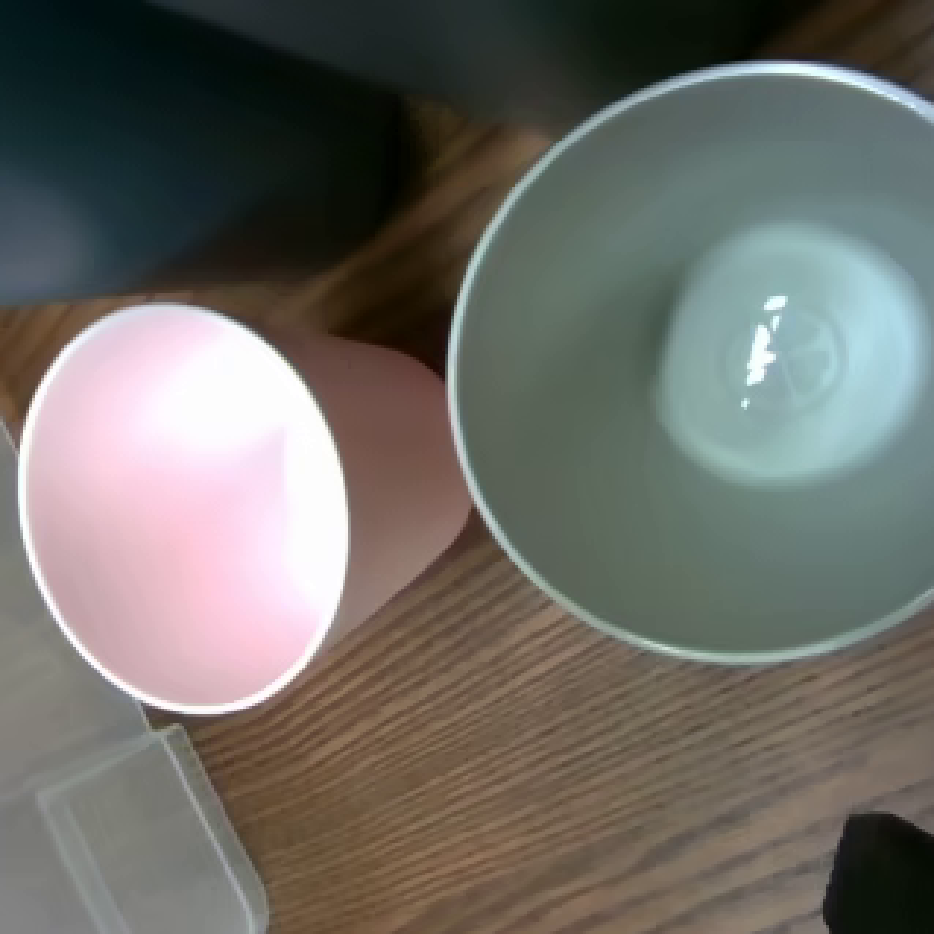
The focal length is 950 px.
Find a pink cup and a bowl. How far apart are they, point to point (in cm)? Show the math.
Pink cup: at (241, 487), depth ≈ 22.3 cm
Bowl: at (756, 370), depth ≈ 19.5 cm
Gap across the image ≈ 11.2 cm
Depth gap = 22.3 − 19.5 = 2.8 cm
Straight-line distance = √(gap across the image² + depth gap²) = √(11.2² + 2.8²) = 11.5 cm
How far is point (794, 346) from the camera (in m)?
0.191
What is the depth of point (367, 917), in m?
0.271
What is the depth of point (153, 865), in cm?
30.9
